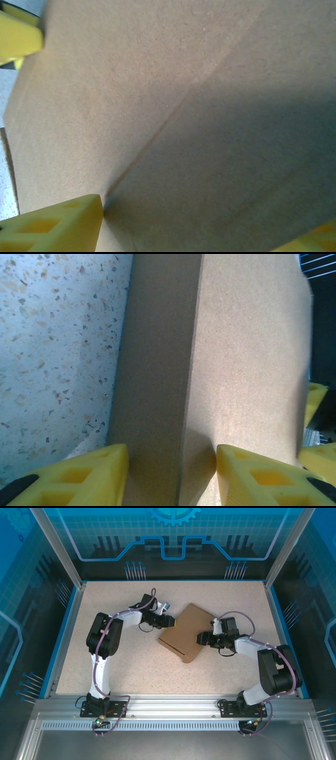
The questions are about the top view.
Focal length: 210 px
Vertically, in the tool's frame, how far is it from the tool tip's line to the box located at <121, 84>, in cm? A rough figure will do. Shift 5 cm up to line up.
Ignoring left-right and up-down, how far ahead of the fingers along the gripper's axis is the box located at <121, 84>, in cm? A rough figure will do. The box located at <121, 84> is 3 cm ahead.
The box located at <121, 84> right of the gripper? no
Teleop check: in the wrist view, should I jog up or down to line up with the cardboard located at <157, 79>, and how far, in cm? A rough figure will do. Go 5 cm up.
